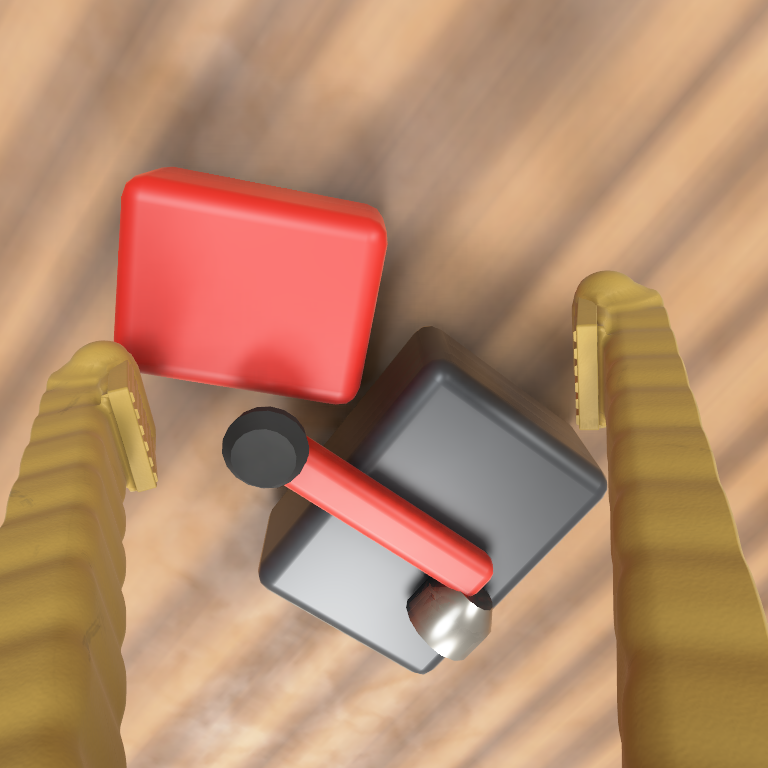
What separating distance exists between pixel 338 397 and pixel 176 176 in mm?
95

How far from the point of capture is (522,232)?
28.1 centimetres

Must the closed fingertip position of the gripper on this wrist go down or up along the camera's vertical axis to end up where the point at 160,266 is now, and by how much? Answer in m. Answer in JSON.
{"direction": "up", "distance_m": 0.032}

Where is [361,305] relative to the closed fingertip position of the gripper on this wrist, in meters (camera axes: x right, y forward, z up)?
(0.001, 0.006, 0.020)

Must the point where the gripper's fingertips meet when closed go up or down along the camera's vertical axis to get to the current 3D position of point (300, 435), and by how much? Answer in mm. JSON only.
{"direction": "down", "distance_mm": 25}

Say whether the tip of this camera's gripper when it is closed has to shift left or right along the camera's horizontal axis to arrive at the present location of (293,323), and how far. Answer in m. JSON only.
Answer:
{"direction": "left", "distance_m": 0.023}

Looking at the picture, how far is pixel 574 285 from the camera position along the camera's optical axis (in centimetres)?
29.1

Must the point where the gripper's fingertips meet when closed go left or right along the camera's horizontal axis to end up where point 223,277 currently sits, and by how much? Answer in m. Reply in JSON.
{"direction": "left", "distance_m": 0.046}

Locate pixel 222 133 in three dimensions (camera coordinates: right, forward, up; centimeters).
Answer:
(-6.1, 26.3, 9.5)

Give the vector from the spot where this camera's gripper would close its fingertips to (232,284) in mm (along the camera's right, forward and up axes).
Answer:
(-43, 1, 26)

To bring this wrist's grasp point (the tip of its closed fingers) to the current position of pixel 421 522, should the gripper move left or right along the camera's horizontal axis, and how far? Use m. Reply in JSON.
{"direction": "right", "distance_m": 0.022}

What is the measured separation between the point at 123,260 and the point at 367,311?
84mm

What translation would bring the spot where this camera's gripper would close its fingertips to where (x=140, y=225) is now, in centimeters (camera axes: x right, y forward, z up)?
(-7.1, -0.8, 4.4)

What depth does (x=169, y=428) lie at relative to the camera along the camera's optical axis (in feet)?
1.01

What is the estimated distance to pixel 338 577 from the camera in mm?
272

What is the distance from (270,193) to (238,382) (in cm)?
6.8

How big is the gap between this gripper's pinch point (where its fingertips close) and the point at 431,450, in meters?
0.04

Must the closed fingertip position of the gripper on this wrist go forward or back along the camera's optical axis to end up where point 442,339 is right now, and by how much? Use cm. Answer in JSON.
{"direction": "forward", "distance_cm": 3.8}

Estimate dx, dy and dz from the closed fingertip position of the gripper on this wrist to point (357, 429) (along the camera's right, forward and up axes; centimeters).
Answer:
(-0.2, 3.9, -2.5)

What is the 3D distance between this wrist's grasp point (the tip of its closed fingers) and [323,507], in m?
0.06
